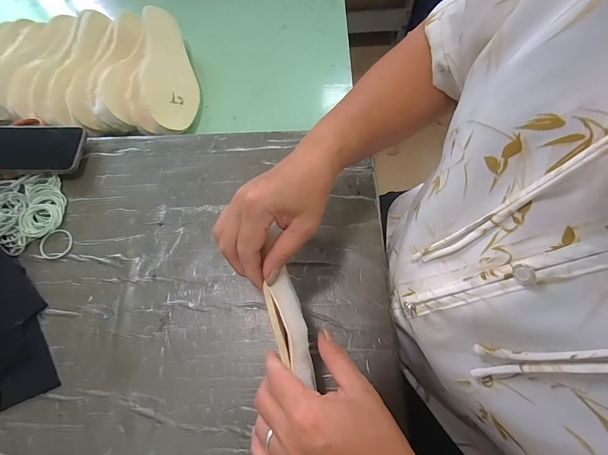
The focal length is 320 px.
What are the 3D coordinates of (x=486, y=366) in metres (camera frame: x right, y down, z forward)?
(0.126, 0.097, 0.229)

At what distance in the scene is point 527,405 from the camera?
0.679ft

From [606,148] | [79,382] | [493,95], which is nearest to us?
[606,148]

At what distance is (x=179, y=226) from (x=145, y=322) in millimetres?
123

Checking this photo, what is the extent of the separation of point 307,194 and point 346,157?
2.36 inches

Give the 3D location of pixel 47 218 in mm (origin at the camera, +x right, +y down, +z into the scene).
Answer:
(-348, -13, 417)

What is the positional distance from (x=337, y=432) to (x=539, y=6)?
0.980ft

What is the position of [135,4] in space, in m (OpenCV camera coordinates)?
(-0.411, -0.546, 0.747)

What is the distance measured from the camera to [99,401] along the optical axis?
1.103 ft

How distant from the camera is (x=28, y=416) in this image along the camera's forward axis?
1.088 feet

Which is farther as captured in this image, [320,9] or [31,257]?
[320,9]

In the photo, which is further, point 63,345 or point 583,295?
point 63,345

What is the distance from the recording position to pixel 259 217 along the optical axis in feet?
0.830

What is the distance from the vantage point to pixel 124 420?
0.329 m

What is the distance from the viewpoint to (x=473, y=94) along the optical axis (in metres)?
0.247

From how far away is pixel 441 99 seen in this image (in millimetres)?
334

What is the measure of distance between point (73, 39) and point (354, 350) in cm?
69.1

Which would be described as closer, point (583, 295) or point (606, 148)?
point (606, 148)

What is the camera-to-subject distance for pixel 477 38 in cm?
25.1

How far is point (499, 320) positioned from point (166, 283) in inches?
13.37

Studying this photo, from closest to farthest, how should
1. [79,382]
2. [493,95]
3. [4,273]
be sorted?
[493,95] → [79,382] → [4,273]

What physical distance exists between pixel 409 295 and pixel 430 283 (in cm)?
2.3

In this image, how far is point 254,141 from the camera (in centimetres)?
45.8
